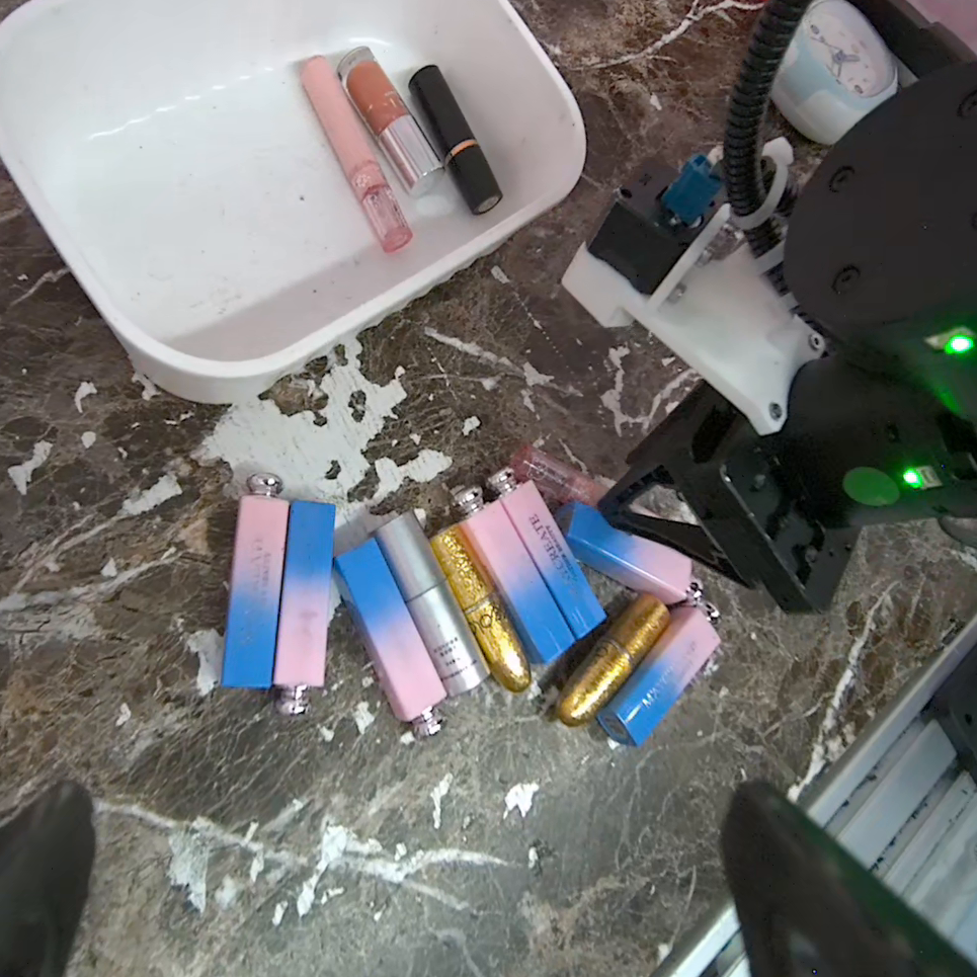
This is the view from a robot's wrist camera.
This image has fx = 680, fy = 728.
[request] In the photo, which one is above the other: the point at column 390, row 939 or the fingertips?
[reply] the fingertips
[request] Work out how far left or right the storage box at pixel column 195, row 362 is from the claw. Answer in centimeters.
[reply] left: 7
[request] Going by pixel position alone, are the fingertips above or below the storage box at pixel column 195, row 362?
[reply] below
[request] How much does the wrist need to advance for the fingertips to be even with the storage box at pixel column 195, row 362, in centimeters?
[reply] 16
